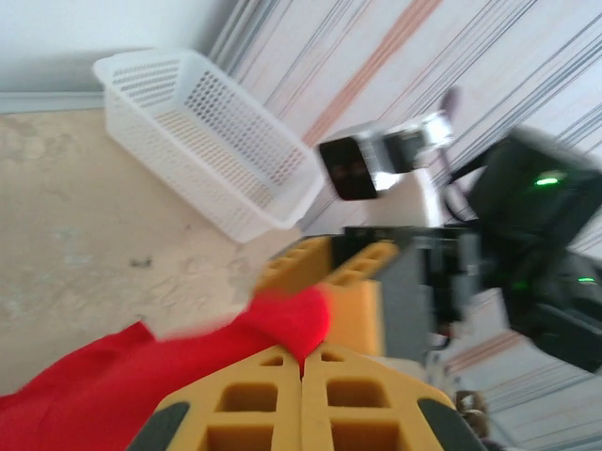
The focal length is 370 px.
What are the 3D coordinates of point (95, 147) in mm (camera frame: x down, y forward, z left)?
(-111, 532, 295)

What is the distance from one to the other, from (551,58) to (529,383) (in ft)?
1.828

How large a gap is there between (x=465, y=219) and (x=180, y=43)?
27.58 inches

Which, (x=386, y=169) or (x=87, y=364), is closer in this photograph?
(x=386, y=169)

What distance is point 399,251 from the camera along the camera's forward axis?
17.8 cm

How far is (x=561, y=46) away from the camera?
51.0cm

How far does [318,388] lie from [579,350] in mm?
252

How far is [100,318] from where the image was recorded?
1.282 feet

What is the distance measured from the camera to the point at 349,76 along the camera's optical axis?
0.657 meters

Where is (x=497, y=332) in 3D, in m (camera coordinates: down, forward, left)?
(0.201, 0.669, -0.368)

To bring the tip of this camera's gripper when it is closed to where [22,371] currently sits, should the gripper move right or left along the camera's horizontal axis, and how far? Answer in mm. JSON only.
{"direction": "left", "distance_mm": 246}

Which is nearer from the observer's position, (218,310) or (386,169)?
(386,169)

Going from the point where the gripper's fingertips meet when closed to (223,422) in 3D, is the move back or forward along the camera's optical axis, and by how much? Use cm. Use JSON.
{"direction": "back", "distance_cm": 3.5}

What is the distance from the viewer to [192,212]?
0.569 meters

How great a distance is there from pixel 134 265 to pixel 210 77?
404 millimetres

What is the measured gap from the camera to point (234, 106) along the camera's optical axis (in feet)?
2.300

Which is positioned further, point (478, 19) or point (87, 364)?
point (478, 19)

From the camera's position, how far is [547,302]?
237mm

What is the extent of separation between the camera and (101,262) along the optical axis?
42.9cm

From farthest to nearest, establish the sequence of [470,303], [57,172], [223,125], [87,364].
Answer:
[223,125]
[57,172]
[87,364]
[470,303]

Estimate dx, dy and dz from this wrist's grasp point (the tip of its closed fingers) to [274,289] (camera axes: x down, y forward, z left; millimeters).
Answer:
(2, 108, 13)

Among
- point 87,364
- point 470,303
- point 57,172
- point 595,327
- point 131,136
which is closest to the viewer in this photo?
point 470,303

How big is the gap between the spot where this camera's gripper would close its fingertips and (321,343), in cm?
1.0

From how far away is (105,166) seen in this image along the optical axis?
20.49 inches

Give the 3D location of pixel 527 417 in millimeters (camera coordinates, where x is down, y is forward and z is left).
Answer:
(371, 691, -439)

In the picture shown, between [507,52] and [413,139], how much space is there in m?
0.462

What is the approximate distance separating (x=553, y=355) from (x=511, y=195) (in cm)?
11.6
